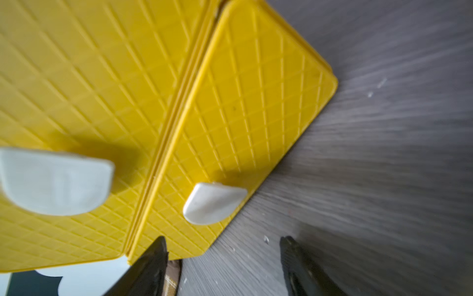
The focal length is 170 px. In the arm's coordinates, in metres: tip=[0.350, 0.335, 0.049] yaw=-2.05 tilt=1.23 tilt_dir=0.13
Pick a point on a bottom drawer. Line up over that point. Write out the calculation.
Bottom drawer: pixel (255, 102)
Spot straight below the gripper: (268, 242)
Offset right in the picture ≈ 0.046 m (as if seen from straight overhead; perspective puts the point's pixel left of the landing spot)
Offset up in the picture ≈ 0.058 m
Picture right, in the arm's axes = (cos(yaw), sin(yaw)) = (cos(-2.05), sin(-2.05)) = (-0.461, -0.887)
Picture up, in the arm's axes = (-sin(yaw), cos(yaw)) = (0.887, -0.461)
Move = offset right * picture right + offset up * picture up = 0.046 * (-0.461, -0.887) + 0.058 * (0.887, -0.461) = (0.030, -0.068) m
New position = tip + move = (0.350, 0.335) + (0.030, -0.068) = (0.380, 0.267) m
Length of the move = sqrt(0.030^2 + (-0.068)^2) = 0.074 m
Lined up before the move (within 0.02 m)? 0.074 >= 0.02, so no
